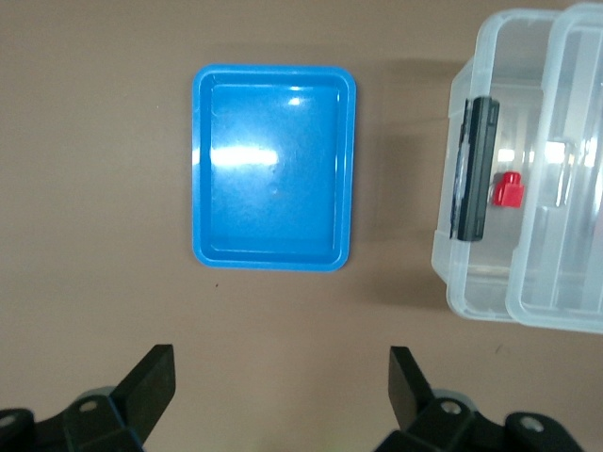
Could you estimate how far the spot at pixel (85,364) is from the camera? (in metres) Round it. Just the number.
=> 0.68
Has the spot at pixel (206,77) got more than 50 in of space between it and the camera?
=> No.
